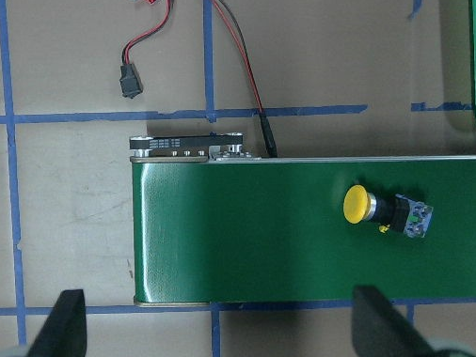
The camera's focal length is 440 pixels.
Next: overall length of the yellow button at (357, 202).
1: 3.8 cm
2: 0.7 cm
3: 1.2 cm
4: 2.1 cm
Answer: 1: 3.8 cm
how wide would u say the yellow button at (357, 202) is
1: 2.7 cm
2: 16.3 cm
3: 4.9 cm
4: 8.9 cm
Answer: 1: 2.7 cm
